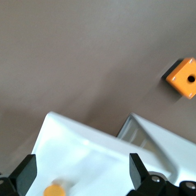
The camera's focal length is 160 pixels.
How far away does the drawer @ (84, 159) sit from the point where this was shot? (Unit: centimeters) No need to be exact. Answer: Somewhere near 26 cm.
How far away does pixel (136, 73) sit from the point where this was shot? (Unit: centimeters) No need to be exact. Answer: Somewhere near 47 cm.
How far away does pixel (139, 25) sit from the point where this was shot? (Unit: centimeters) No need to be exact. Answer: Somewhere near 44 cm.
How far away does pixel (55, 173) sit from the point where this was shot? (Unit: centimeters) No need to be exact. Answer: Somewhere near 27 cm.
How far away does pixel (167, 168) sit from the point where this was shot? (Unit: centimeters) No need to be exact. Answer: Somewhere near 25 cm.
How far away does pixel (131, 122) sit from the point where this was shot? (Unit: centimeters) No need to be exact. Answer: Somewhere near 46 cm.
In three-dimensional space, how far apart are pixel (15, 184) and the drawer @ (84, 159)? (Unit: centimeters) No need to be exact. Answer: approx 16 cm
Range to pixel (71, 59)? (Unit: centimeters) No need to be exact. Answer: About 45 cm.
